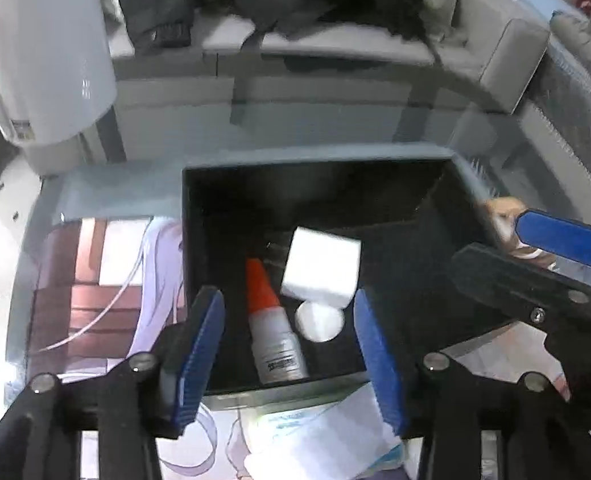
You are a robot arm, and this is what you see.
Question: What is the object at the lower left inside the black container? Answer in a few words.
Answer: A small bottle with a red cap

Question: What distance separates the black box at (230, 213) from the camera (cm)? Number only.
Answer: 20.8

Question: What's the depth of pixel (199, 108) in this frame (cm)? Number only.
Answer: 33.9

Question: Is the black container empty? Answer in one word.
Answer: No

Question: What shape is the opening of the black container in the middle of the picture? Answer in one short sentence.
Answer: The opening is rectangular.

